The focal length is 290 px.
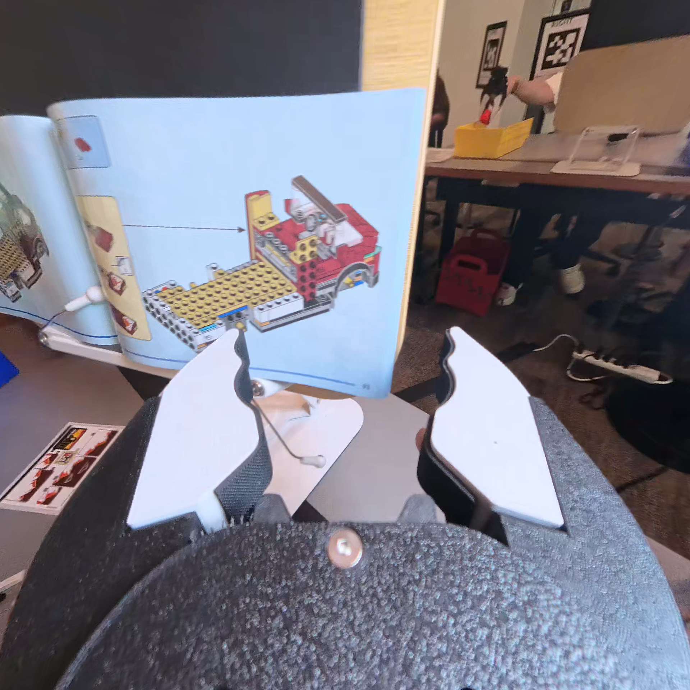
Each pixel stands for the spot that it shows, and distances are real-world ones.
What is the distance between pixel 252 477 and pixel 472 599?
0.05 meters

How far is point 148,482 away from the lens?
0.208ft

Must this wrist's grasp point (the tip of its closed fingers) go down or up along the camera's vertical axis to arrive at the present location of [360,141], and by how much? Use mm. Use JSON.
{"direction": "up", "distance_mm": 66}

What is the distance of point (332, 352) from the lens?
14.5cm

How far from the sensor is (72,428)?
0.35 metres

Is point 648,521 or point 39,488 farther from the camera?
point 648,521

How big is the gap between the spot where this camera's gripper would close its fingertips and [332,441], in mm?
197

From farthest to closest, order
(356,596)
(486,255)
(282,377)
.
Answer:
(486,255), (282,377), (356,596)

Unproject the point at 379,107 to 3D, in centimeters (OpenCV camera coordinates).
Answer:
(1.2, -8.3, 10.2)

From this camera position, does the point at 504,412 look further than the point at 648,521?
No

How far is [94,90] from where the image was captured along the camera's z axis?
13.1 cm

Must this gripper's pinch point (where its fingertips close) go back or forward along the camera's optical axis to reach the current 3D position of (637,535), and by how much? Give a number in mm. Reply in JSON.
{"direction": "back", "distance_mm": 89}

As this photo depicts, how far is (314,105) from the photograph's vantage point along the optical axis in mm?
90

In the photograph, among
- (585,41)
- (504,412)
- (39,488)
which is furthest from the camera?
(585,41)

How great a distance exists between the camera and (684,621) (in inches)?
5.61

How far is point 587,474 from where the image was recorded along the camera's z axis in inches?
2.57

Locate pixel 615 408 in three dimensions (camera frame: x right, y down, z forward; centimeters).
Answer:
(100.3, 23.6, 107.3)

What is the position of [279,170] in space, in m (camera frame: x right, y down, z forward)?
(-0.023, -0.062, 0.104)

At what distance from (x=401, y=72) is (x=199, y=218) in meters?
0.09

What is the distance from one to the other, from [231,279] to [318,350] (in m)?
0.05

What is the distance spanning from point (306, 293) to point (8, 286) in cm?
25.9

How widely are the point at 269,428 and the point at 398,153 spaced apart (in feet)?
0.95

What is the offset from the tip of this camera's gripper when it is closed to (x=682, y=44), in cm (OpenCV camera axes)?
(85.6, -75.4, 58.9)

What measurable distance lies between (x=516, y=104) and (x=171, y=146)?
401.8cm

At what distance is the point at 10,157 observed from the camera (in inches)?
6.40

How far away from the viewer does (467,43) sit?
292.9 centimetres

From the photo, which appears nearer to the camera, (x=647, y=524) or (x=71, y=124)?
(x=71, y=124)
